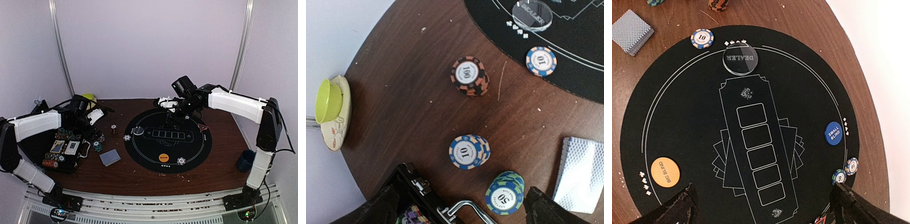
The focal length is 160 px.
With respect to the gripper tips, the lateral displacement of the saucer at [337, 132] is thirty-two centimetres left.
With respect to the gripper tips, the lateral displacement of the card deck at [580, 175] is fourteen centimetres right.
Counting only the direction the gripper points, the card deck at [580, 175] is ahead of the jaw tips by three centimetres.
Measured along the approach axis, the fingertips are short of the saucer at [337, 132] by twenty-one centimetres.
